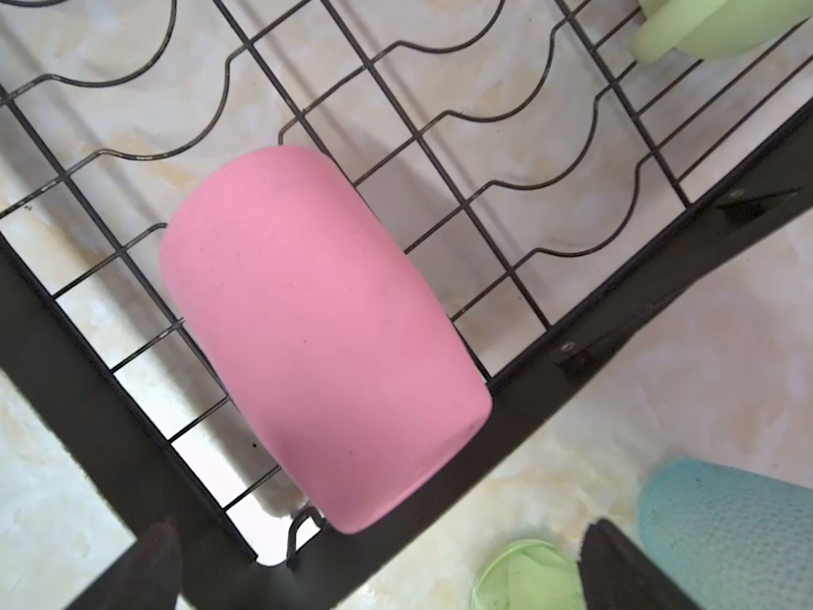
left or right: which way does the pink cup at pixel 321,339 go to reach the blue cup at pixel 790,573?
right

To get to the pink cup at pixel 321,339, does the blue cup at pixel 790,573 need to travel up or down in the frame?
up

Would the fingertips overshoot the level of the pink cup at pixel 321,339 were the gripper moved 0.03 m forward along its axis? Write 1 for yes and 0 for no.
0

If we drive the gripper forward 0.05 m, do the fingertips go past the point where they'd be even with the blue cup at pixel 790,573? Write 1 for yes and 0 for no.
1

